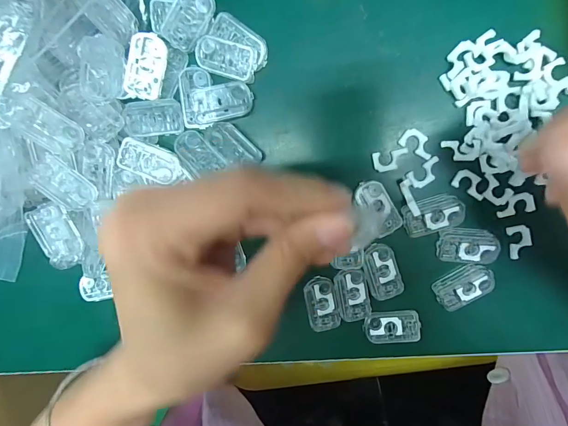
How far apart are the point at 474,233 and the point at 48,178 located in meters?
0.26

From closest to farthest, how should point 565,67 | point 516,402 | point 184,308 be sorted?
1. point 184,308
2. point 565,67
3. point 516,402

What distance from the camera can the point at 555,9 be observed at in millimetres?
182

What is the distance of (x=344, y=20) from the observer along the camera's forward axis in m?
0.20

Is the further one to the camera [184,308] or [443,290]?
[443,290]

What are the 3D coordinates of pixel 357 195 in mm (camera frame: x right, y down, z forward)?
(47, -11, 207)

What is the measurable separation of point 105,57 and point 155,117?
0.135ft

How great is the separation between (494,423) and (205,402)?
0.24m

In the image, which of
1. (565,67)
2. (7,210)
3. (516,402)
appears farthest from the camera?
(516,402)

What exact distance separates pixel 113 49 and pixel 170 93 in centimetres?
3.8

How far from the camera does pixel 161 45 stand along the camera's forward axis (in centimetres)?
20.2

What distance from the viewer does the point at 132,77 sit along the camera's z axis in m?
0.21

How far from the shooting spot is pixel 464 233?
204 millimetres

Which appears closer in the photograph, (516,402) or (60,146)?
(60,146)

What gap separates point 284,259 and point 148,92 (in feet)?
0.50

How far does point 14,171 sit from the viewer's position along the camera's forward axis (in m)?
0.20

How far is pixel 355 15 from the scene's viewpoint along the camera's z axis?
0.643 ft

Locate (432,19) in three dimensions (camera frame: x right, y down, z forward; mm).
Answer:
(87, -113, 190)

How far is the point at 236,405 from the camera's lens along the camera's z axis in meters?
0.31

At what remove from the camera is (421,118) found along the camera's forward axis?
0.20 metres

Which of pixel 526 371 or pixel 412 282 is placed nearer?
pixel 412 282

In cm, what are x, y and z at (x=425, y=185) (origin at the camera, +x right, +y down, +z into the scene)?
(8.9, -1.7, 20.4)

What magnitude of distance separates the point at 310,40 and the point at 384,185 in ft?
0.33
